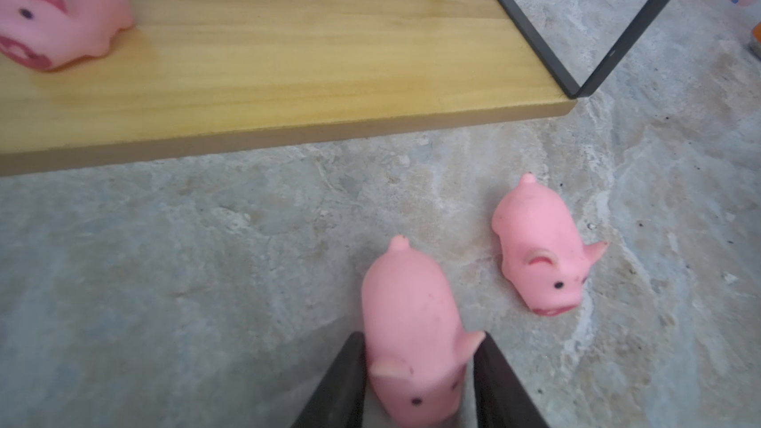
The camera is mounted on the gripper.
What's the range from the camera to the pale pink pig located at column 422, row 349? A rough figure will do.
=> 3 in
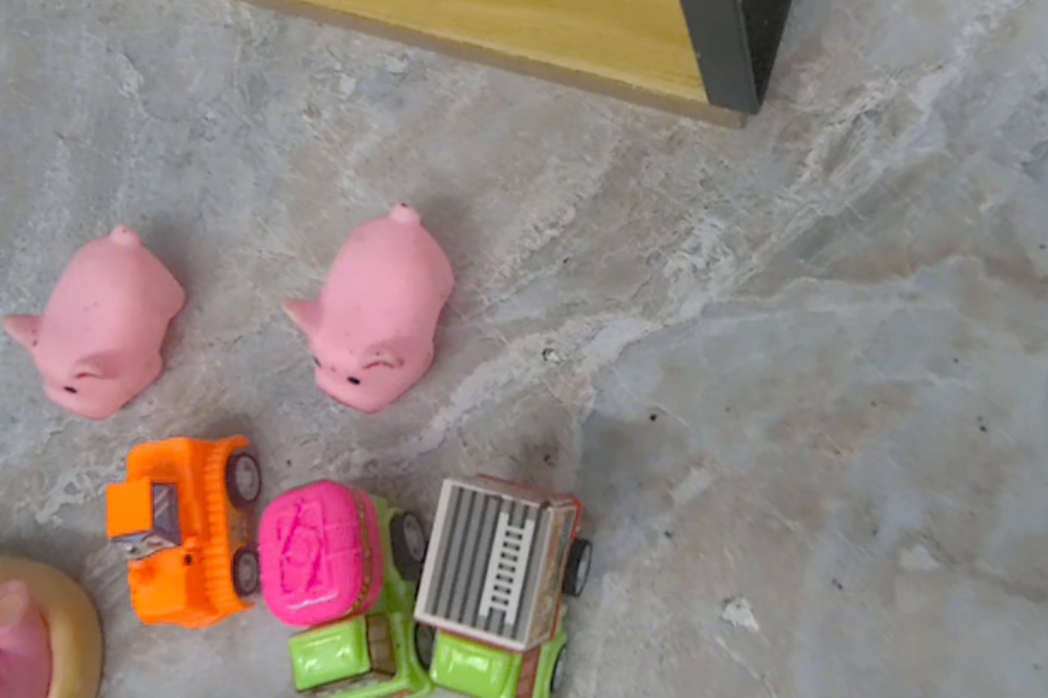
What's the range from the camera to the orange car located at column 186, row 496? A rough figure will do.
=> 9 in
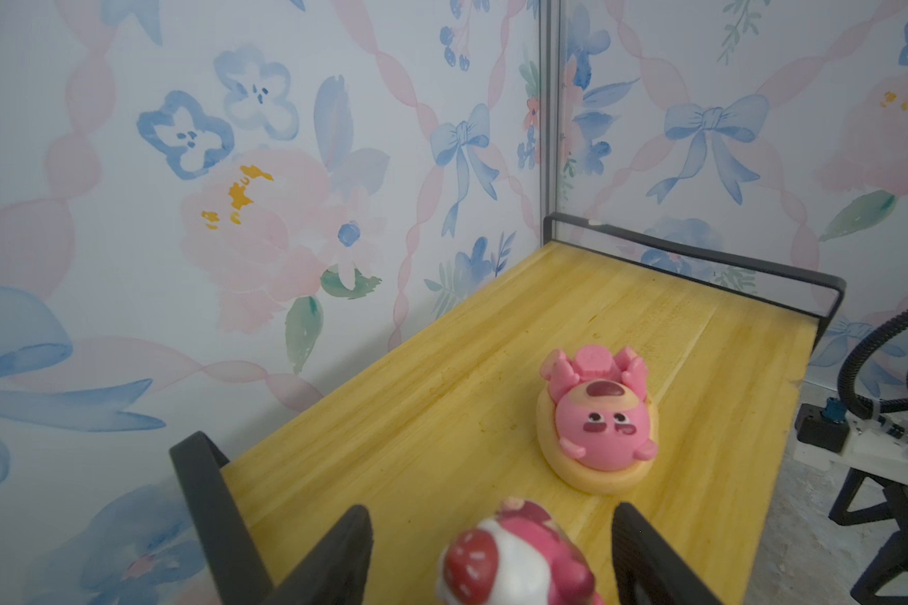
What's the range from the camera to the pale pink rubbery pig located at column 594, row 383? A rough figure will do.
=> 6 in
